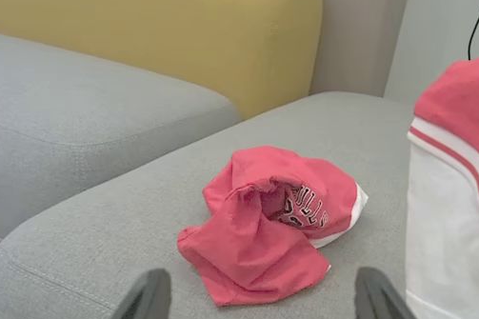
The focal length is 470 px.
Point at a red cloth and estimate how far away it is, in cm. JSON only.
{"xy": [284, 201], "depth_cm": 43.5}
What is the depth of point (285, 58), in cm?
119.5
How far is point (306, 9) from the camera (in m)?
1.180
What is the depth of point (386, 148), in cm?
84.1
